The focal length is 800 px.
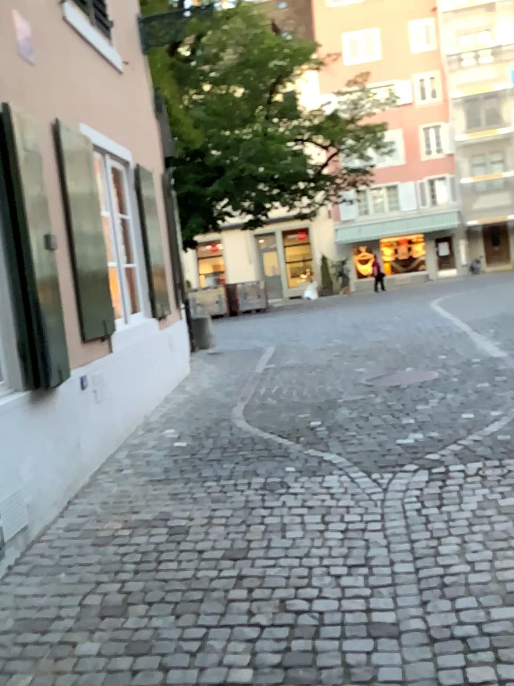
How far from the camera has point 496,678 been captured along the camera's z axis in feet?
8.04

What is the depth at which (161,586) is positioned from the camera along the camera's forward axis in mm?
3339

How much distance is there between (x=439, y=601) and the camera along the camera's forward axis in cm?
298

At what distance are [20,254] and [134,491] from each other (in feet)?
5.08

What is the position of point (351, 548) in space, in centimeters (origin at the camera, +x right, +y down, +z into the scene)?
(42, 90, 358)

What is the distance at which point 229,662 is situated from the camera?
8.84ft

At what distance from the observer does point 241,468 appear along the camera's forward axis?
501 cm

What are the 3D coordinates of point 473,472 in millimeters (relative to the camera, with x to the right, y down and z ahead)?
(1178, 699, 4405)

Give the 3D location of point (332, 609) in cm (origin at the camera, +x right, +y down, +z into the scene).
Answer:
(28, 99, 302)

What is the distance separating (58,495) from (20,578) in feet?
3.37

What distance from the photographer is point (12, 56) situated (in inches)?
180

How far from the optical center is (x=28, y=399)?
4.21 meters

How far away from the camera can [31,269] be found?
4286 millimetres

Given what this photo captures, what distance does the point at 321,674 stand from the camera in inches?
102
